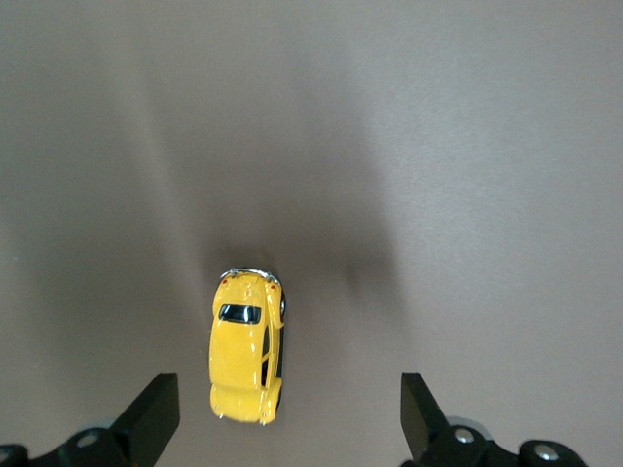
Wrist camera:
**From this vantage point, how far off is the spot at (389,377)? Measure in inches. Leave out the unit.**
10.3

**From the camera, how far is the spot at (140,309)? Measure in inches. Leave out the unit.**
10.9

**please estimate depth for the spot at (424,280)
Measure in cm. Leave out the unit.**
24.5

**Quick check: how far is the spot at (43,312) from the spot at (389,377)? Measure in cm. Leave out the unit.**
26.7

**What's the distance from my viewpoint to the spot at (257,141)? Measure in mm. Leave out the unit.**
243

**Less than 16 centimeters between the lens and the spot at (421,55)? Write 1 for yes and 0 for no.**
0

